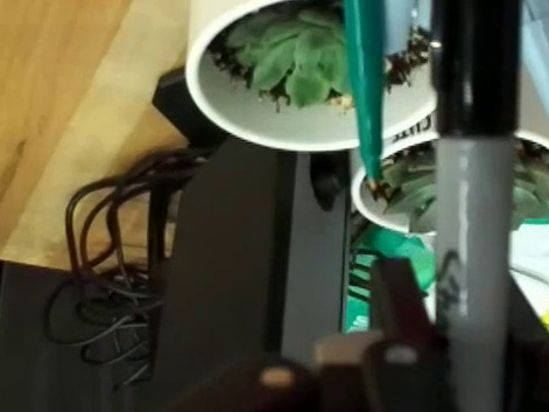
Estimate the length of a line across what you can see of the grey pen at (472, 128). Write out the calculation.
True size ≈ 1.2 cm
Opposite edges: (438, 128), (515, 130)
Size in the image = sqrt((515 - 438)^2 + (130 - 128)^2) = 77 px
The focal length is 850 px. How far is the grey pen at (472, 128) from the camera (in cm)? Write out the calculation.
Distance = focal length * true size / size in the image = 850 * 1.2 / 77 = 13.2 cm
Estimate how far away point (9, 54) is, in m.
0.332
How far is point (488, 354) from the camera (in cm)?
14.0
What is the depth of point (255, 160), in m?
0.320
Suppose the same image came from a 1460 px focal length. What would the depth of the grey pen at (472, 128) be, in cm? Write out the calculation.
Distance = focal length * true size / size in the image = 1460 * 1.2 / 77 = 22.8 cm
